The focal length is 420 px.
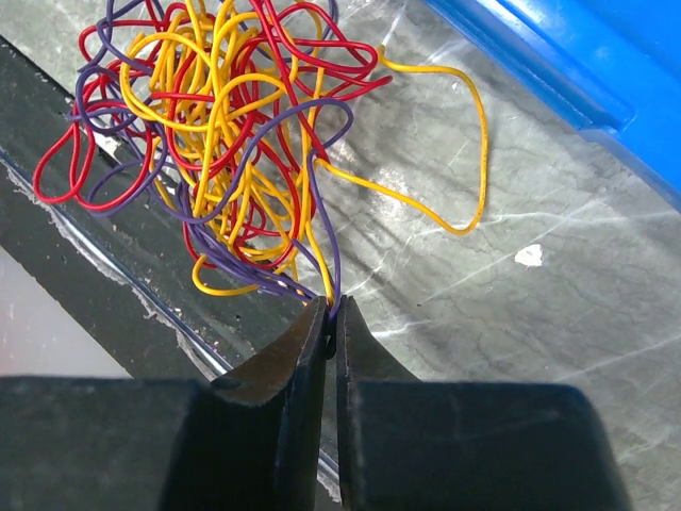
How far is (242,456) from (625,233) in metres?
0.146

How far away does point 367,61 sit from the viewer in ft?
0.535

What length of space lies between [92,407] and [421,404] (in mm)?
26

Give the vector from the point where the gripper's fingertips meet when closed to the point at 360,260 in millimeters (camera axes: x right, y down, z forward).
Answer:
(10, -15, 32)

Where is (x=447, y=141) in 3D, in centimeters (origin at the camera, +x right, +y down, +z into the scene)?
(3.7, -4.2, 15.8)

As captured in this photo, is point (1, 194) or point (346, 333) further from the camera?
point (1, 194)

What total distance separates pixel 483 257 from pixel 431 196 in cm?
3.1

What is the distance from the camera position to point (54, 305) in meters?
0.265

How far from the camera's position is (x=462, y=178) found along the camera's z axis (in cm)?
15.9

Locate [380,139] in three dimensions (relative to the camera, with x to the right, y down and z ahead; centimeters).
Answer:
(1.3, -4.6, 16.8)

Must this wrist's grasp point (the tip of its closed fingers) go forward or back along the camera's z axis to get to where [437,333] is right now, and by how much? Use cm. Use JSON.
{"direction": "forward", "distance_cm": 2.5}

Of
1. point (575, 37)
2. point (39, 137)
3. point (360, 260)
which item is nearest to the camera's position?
point (575, 37)

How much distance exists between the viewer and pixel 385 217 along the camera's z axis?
0.173m

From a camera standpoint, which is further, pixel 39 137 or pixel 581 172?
pixel 39 137

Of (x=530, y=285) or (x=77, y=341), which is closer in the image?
(x=530, y=285)

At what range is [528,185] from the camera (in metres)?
0.150

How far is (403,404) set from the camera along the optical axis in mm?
32

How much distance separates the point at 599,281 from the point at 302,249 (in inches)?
4.41

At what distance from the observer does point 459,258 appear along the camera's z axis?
0.540ft

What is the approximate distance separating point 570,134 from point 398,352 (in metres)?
0.108

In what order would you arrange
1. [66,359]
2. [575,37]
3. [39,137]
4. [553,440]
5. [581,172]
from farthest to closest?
[66,359] > [39,137] > [581,172] > [575,37] > [553,440]

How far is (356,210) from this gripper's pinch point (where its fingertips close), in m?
0.047

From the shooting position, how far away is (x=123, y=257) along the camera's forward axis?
0.772 ft

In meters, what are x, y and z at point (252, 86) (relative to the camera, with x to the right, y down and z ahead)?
(-0.038, -0.066, 0.164)

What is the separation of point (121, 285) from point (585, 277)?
232mm

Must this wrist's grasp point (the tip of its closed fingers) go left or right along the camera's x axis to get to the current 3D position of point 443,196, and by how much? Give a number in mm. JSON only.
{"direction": "right", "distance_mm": 42}

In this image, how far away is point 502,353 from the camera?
0.541 feet
